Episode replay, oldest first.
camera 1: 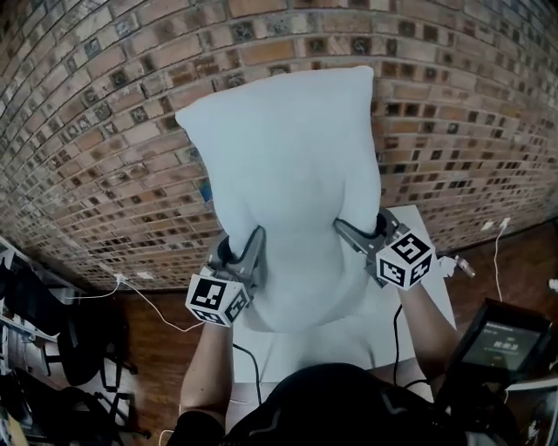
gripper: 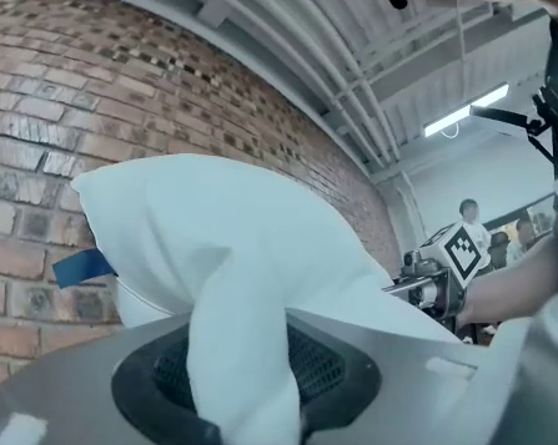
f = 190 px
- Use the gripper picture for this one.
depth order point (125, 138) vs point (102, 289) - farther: point (125, 138)
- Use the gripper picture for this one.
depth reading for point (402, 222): 3.17 m
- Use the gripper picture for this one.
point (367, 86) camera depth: 1.37 m
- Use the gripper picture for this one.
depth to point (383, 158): 2.57 m
